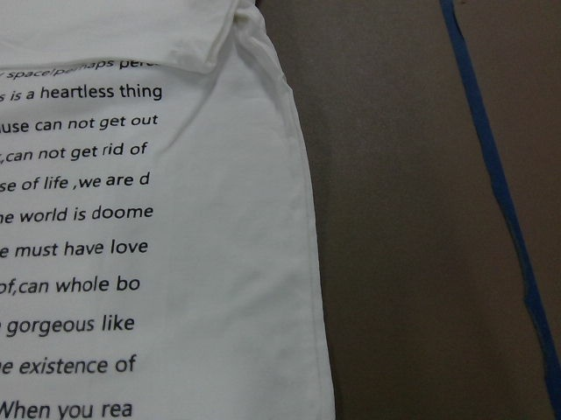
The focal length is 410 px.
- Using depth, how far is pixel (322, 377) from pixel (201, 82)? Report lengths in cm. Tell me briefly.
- ~20.9 centimetres
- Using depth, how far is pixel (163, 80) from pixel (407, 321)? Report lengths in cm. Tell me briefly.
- ~22.7 centimetres
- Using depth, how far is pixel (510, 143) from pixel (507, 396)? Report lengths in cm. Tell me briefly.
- ~15.1 centimetres
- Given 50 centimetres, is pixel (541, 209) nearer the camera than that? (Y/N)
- Y
